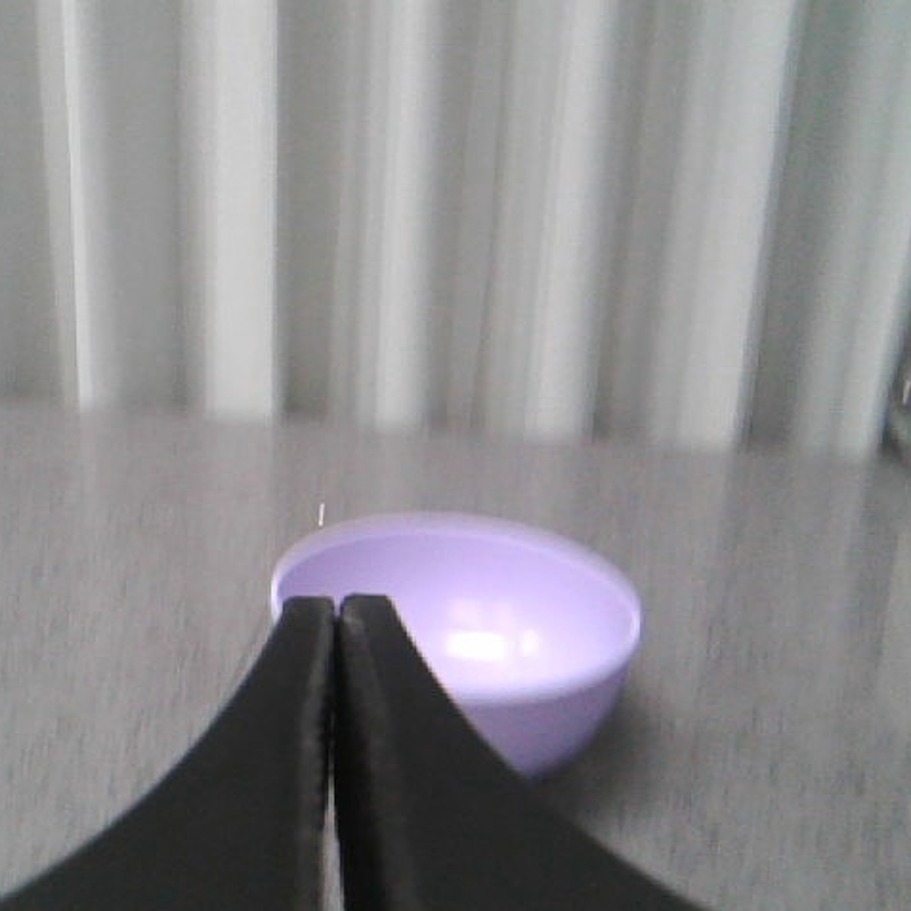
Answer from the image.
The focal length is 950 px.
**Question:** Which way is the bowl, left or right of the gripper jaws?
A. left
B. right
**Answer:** B.

